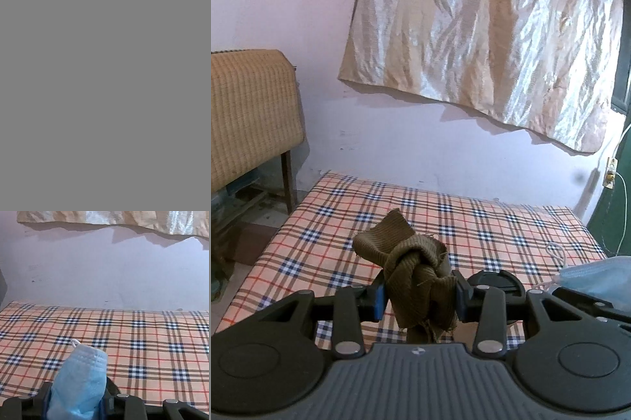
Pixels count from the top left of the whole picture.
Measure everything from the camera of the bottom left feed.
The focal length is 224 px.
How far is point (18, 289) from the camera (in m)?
1.29
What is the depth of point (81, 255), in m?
1.07
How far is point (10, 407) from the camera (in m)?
0.09
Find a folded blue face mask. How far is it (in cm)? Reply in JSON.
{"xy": [78, 390], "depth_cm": 10.1}
